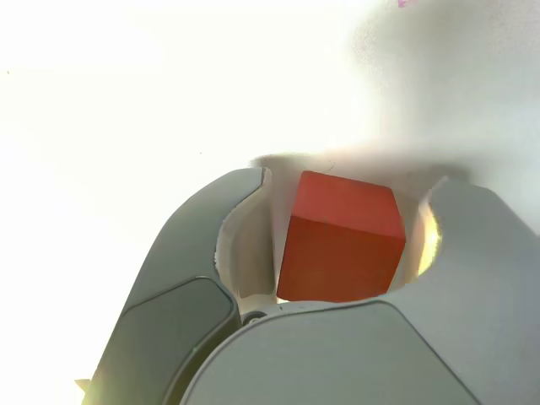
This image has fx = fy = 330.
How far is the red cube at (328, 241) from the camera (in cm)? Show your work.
Actual span ≈ 3.9 cm
Opposite edges: (288, 233), (400, 256)
Apparent span = √((400 - 288)² + (256 - 233)²) = 114 px
Distance = focal length · actual span / apparent span = 330 · 3.9 / 114 = 11.3 cm
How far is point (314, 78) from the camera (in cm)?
12.7
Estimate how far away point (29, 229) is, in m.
0.201
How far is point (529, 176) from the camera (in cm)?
12.9
